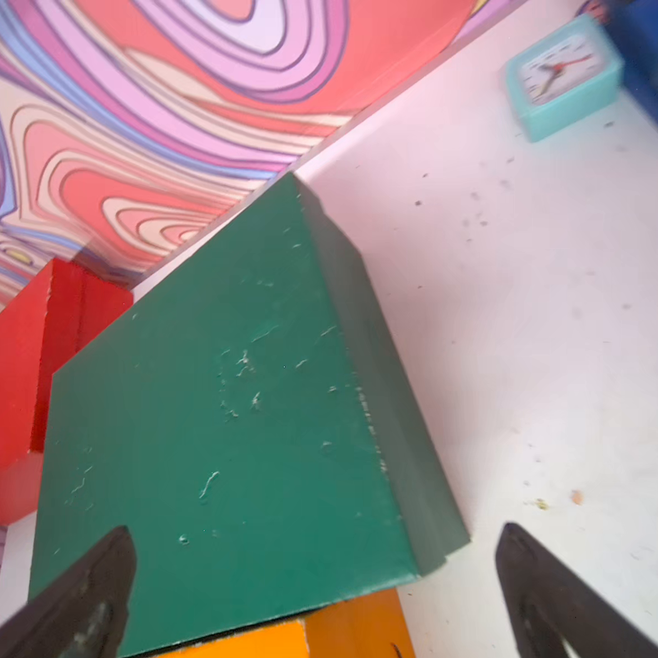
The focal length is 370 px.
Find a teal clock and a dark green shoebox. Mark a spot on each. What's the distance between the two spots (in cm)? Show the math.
Teal clock: at (564, 77), depth ≈ 28.1 cm
Dark green shoebox: at (238, 434), depth ≈ 23.3 cm
Gap across the image ≈ 33.5 cm
Depth gap = 28.1 − 23.3 = 4.8 cm
Distance = √(gap across the image² + depth gap²) = √(33.5² + 4.8²) = 33.8 cm
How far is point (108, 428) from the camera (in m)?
0.31
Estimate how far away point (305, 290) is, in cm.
23.9
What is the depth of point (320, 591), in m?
0.17
